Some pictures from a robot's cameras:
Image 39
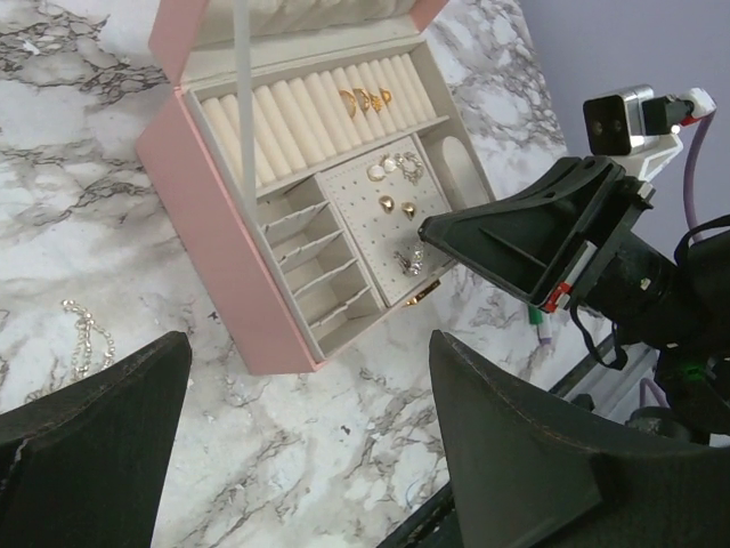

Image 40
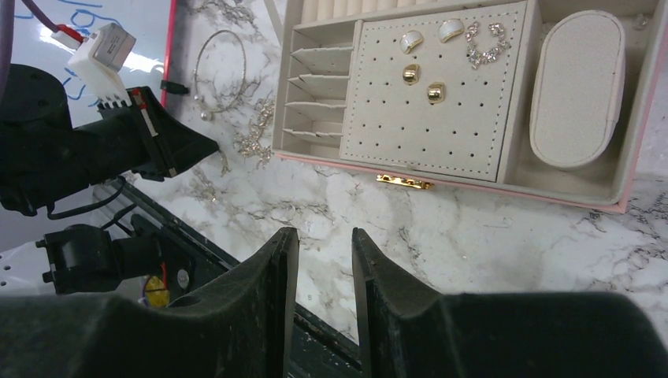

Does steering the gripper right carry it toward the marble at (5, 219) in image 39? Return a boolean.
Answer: False
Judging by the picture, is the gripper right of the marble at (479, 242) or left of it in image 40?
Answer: Left
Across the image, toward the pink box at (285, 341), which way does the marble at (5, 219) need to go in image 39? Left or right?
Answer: Right
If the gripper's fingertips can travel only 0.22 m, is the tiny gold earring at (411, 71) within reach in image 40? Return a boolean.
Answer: True
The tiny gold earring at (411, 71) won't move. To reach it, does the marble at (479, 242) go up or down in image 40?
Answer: Up
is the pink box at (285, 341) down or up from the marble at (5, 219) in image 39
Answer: Down
